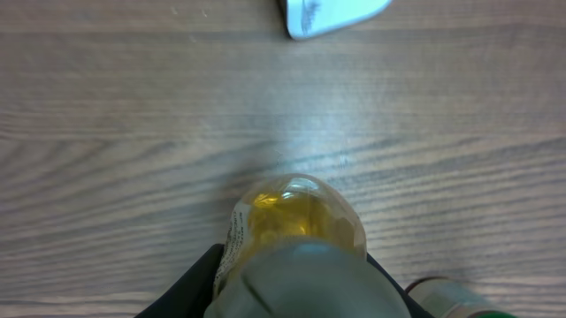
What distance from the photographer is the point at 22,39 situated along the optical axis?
0.228m

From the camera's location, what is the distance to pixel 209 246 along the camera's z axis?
0.227m

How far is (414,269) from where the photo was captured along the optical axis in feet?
0.769

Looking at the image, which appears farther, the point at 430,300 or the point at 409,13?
the point at 409,13

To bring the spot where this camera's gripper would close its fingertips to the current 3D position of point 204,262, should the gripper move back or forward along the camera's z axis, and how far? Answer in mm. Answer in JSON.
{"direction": "back", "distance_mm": 18}

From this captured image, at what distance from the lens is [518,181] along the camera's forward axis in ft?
0.797

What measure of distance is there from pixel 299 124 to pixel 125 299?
0.639ft

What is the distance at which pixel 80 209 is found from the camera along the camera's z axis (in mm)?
223

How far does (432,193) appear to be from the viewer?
0.783 feet

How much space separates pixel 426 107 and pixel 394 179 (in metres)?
0.068

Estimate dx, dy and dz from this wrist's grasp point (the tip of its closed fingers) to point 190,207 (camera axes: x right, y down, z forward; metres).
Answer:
(-0.073, 0.004, 0.133)

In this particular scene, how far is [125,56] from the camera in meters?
0.232

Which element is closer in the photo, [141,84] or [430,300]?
[430,300]

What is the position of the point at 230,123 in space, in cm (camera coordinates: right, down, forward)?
(-4.3, -3.0, 23.3)

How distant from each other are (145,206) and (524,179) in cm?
31.7

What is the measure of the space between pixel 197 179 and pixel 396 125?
6.67 inches

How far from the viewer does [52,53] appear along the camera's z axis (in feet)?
0.751

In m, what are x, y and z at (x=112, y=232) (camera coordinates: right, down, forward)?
(-0.134, 0.057, 0.224)

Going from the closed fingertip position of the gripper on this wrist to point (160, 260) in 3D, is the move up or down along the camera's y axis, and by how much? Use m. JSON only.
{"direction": "down", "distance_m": 0.045}

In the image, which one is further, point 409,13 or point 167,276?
point 409,13

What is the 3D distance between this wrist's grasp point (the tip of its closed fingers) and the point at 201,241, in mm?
150

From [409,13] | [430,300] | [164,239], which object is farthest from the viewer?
[409,13]

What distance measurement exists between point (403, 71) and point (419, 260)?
15.9 cm

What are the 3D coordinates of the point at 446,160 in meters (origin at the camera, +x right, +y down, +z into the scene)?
(0.137, 0.001, 0.241)

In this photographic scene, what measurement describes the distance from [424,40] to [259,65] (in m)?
0.144

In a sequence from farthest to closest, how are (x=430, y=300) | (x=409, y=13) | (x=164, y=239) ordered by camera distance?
(x=409, y=13), (x=164, y=239), (x=430, y=300)

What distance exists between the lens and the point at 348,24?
0.786 ft
